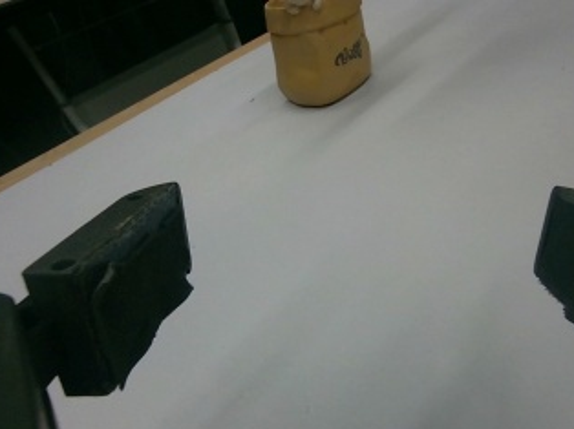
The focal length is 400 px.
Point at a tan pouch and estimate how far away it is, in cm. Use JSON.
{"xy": [317, 37], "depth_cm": 29.5}
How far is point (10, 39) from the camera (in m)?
1.263
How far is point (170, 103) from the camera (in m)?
0.422
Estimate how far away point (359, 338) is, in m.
0.167
